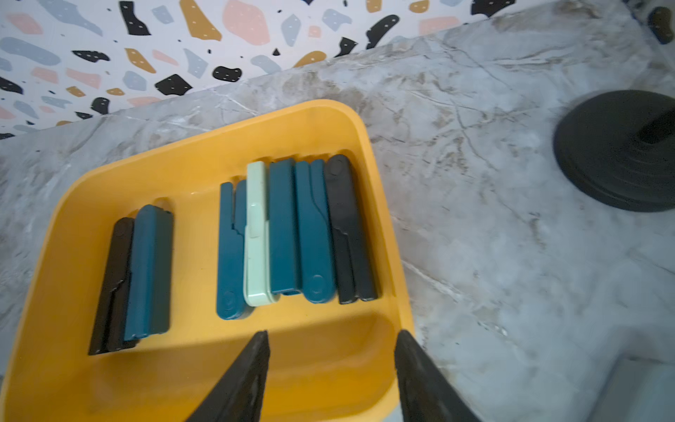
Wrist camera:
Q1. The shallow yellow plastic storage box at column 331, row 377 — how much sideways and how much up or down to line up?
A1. left: 0.1 inches and down: 4.9 inches

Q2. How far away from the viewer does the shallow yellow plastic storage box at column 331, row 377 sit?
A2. 8.0 inches

